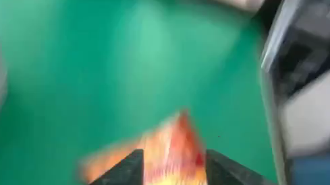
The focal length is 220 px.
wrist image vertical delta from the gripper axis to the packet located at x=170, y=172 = Down 76 millimeters.
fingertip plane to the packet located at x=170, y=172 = 102 millimeters.
